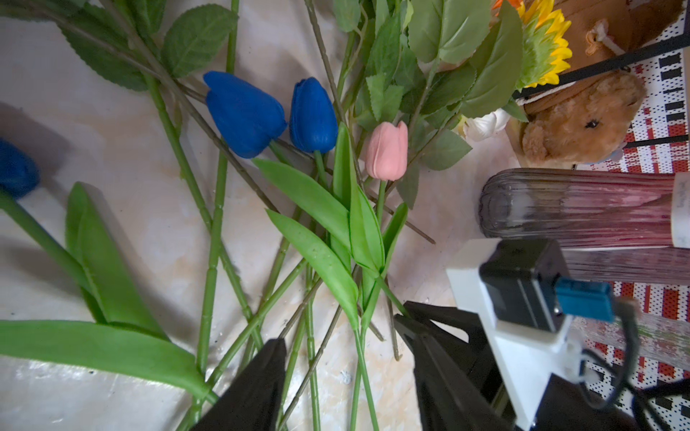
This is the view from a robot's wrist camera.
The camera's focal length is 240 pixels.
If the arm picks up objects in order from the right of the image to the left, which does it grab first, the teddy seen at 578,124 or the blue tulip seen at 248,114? the teddy
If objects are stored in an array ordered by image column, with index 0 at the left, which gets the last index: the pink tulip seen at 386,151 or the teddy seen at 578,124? the teddy
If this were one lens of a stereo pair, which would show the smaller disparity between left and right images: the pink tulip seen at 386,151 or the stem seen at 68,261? the pink tulip
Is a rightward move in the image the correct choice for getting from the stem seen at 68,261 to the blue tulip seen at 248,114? yes
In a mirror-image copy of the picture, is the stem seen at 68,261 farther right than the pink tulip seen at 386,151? yes
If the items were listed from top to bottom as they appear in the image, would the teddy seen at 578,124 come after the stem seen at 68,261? no
